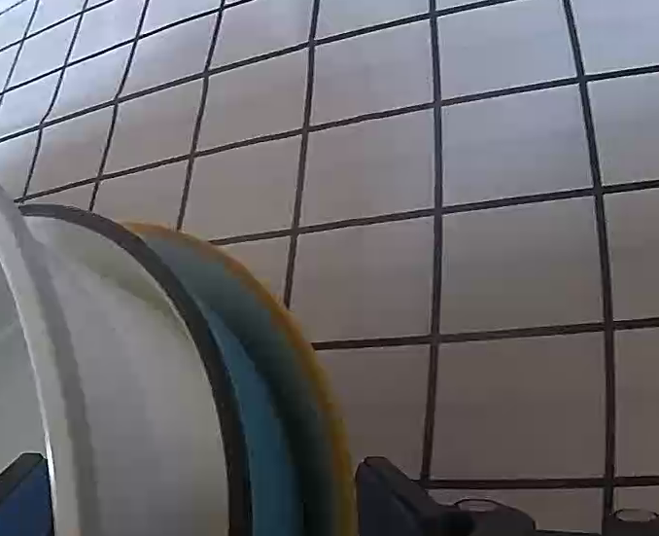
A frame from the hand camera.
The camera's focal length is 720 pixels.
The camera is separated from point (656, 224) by 18 cm.
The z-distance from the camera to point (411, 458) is 18 cm.
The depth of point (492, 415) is 17 cm.
